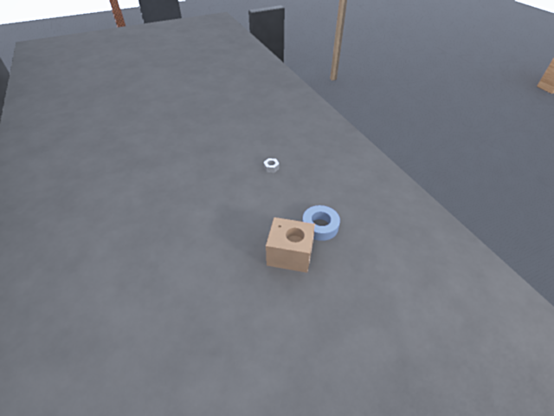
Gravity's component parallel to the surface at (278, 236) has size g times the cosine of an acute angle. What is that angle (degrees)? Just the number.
90

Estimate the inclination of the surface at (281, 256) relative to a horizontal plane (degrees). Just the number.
90

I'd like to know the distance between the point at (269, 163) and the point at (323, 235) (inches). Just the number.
8.1

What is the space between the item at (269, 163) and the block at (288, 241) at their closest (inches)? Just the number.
6.3

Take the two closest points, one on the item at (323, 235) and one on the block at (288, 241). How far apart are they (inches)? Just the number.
0.4

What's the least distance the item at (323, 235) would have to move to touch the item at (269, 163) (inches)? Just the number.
5.0

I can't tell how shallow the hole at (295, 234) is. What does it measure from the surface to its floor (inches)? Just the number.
0.7

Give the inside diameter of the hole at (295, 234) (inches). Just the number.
1.1

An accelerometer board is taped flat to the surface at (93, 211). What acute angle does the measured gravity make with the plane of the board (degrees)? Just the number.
90

